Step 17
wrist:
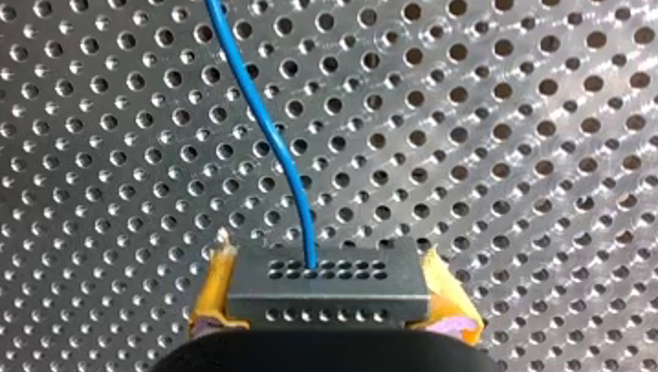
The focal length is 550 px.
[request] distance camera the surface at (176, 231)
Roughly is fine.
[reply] 311 millimeters or so.
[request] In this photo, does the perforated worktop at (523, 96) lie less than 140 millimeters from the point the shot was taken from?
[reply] No
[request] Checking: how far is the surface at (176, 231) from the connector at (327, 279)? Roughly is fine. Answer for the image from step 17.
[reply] Roughly 208 millimeters in a straight line.
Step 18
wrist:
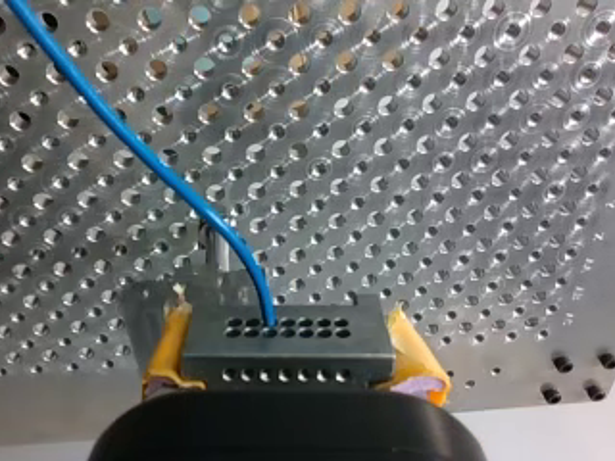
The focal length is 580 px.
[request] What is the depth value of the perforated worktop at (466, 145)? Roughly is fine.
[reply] The depth is 285 millimeters.
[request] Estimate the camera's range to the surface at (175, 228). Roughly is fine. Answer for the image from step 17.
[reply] It's roughly 311 millimeters from the lens.
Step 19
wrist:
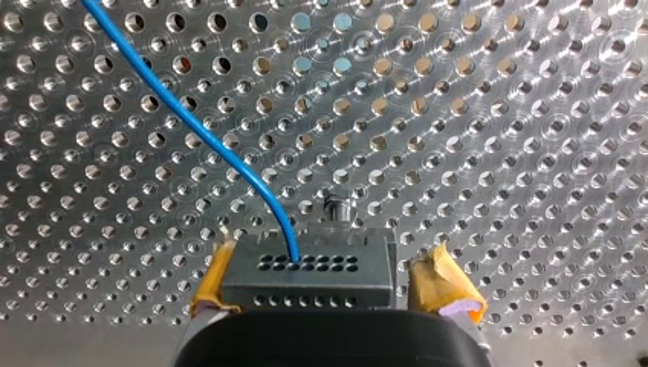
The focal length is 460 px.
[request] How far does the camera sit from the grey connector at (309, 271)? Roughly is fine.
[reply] About 124 millimeters.
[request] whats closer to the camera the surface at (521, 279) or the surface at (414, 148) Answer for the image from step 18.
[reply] It looks like the surface at (414, 148) is nearer.
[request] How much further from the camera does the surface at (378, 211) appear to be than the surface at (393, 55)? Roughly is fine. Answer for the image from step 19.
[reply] Looks like 43 millimeters.
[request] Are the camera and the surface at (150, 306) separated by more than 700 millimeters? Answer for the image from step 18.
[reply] No
